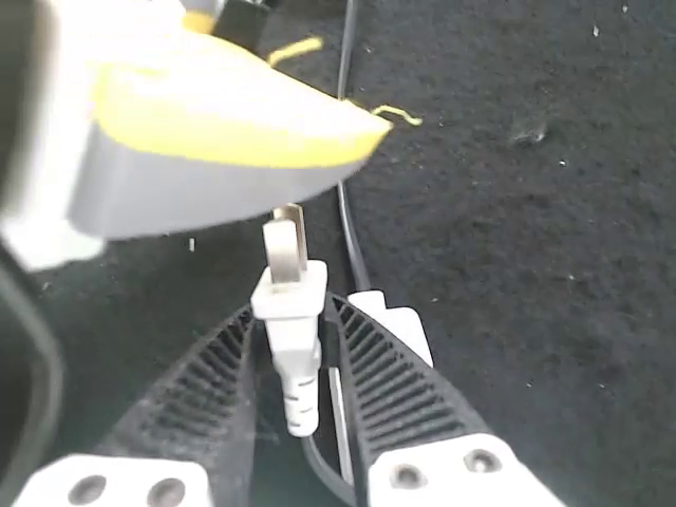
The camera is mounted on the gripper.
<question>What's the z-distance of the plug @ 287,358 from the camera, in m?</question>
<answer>About 0.111 metres from the camera.</answer>
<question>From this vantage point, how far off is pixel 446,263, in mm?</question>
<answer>169 millimetres or so.</answer>
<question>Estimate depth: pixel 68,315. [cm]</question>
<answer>15.1 centimetres from the camera.</answer>
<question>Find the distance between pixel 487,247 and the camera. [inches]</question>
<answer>About 6.8 inches from the camera.</answer>
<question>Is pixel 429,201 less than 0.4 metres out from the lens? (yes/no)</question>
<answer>yes</answer>
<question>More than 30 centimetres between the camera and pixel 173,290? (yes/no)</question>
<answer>no</answer>
